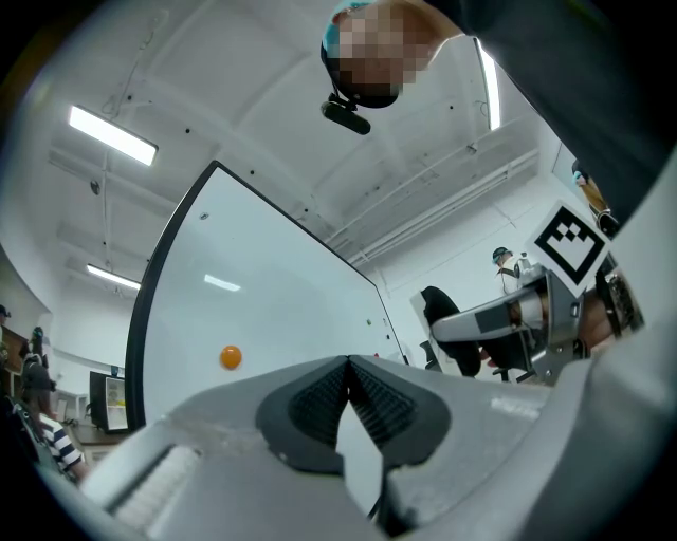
How far does the whiteboard at (266, 306) lie from the point of view of this shot?
(a) 0.28 metres
(b) 0.14 metres
=> a
Depth estimate for the spot at (214, 150), please.
(a) 0.31 metres
(b) 1.52 metres
(c) 0.90 metres
(d) 0.53 metres
=> b
Give the depth of the spot at (259, 274) relative to the camera.
(a) 0.61 metres
(b) 1.23 metres
(c) 0.31 metres
=> c
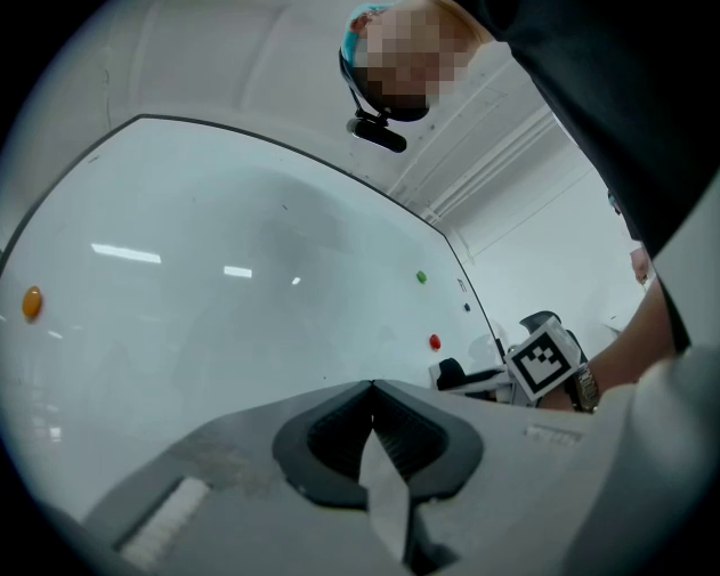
How far does the spot at (318, 403) lie from the point of view of this shot?
(a) 0.05 metres
(b) 0.07 metres
=> b
Depth estimate for the spot at (225, 221), please.
(a) 0.18 metres
(b) 0.36 metres
(c) 0.25 metres
(d) 0.12 metres
=> a
Give the depth of the eraser at (451, 373) relative to the camera.
(a) 0.24 metres
(b) 0.41 metres
=> a
